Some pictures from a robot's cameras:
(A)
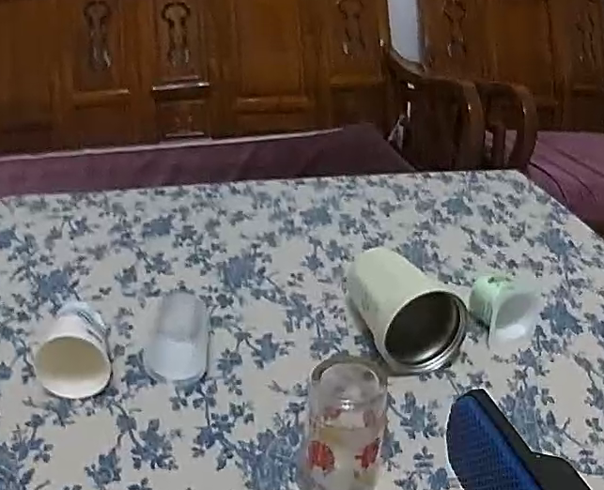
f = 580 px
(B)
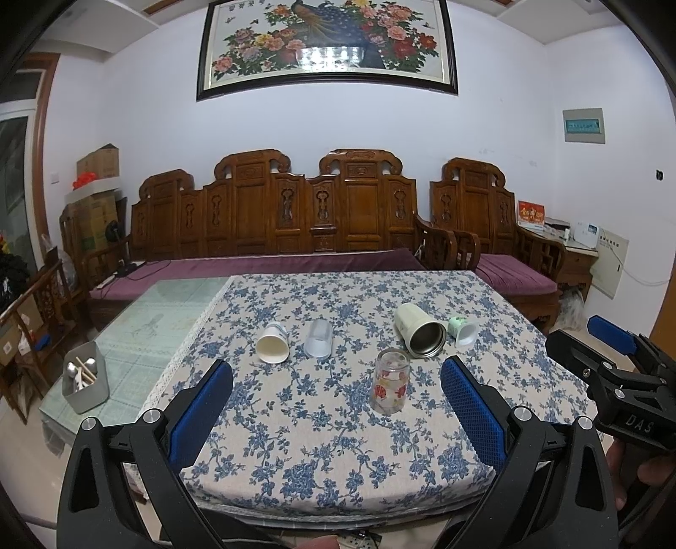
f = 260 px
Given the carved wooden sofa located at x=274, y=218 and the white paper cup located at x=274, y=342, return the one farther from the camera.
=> The carved wooden sofa, I'd say.
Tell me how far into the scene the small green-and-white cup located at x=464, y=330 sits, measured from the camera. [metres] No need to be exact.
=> It's roughly 0.6 meters from the lens.
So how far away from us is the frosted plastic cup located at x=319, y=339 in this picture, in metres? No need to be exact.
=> It's about 0.5 meters away.
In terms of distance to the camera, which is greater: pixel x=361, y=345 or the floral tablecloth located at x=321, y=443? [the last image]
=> Pixel x=361, y=345 is the farther one.
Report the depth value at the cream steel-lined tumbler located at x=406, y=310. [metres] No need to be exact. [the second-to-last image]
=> Somewhere near 0.6 meters.
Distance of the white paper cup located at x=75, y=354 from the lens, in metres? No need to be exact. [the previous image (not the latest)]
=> Roughly 0.5 meters from the viewpoint.
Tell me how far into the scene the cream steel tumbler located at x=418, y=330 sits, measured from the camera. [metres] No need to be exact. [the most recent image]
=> The cream steel tumbler located at x=418, y=330 sits about 0.5 meters away.
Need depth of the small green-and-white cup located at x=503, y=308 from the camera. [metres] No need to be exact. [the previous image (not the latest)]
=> 0.6 meters, roughly.
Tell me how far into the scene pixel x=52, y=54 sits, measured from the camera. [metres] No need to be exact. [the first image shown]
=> Pixel x=52, y=54 sits about 1.4 meters away.
